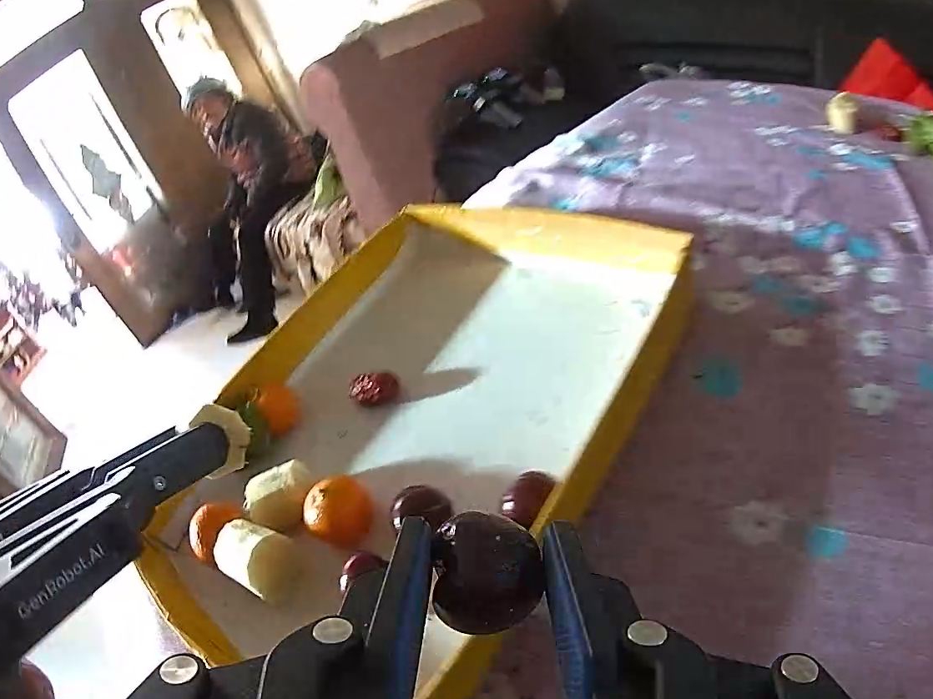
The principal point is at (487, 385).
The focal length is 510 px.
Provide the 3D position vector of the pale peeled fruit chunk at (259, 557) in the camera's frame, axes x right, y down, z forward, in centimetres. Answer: (-10.4, 7.3, 21.7)
